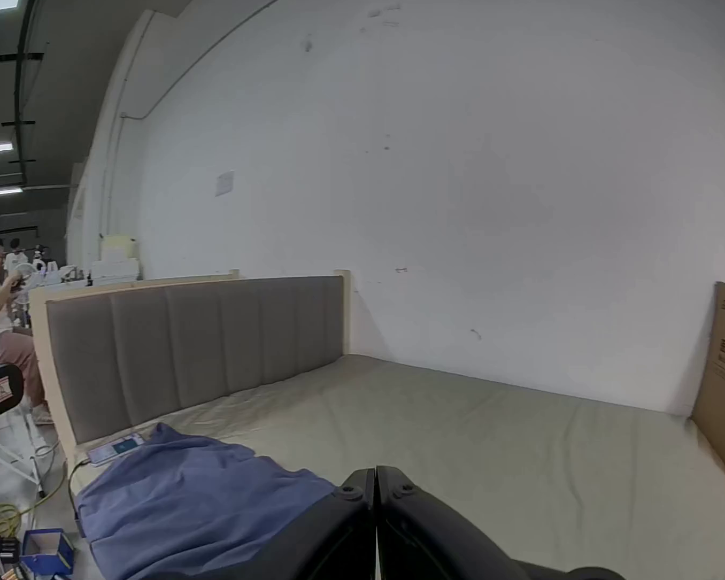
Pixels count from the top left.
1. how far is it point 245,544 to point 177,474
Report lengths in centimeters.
24.6 cm
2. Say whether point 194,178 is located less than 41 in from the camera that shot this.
No
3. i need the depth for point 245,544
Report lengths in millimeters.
302 mm
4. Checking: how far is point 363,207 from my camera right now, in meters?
1.364 m
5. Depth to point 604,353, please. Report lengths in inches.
32.4 in
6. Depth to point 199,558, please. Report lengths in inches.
10.3 in
